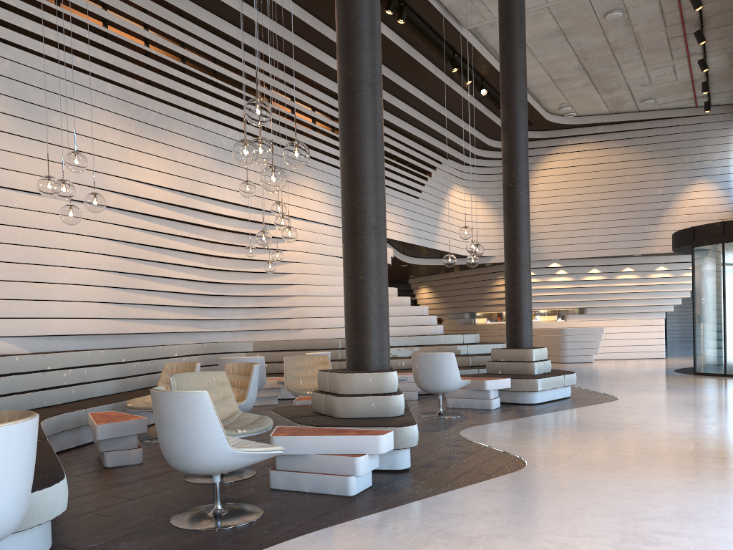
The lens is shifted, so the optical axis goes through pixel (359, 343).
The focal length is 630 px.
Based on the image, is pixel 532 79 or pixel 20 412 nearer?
pixel 20 412

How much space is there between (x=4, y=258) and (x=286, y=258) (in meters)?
4.62

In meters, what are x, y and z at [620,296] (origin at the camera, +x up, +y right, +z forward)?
(1.27, 7.05, 16.99)

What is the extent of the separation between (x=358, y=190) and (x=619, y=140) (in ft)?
42.8

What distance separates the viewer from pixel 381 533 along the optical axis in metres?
3.25

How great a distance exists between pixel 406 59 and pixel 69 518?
989cm

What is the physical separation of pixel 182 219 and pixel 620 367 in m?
10.6

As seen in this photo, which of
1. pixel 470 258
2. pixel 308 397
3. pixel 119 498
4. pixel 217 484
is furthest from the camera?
pixel 470 258

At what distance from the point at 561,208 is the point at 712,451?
12315 mm

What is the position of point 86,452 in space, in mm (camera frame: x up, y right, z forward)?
(-1003, -2513, 5811)

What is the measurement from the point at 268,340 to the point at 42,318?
12.9 feet

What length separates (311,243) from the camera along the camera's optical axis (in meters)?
10.5

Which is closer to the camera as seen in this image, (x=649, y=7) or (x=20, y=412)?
(x=20, y=412)

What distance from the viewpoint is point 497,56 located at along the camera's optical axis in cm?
1200

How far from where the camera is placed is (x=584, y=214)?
52.8 ft

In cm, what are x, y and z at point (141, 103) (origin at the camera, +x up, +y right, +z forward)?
(286, -260, 753)

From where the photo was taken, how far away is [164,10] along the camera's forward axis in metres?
7.97

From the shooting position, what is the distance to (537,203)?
16440mm

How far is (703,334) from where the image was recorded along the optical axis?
11.7 m

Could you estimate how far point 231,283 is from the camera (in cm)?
978

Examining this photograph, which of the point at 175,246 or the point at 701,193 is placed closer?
the point at 175,246

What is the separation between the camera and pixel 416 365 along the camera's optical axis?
7360 millimetres

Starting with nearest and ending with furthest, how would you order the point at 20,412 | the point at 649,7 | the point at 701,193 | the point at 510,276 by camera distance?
the point at 20,412, the point at 510,276, the point at 649,7, the point at 701,193
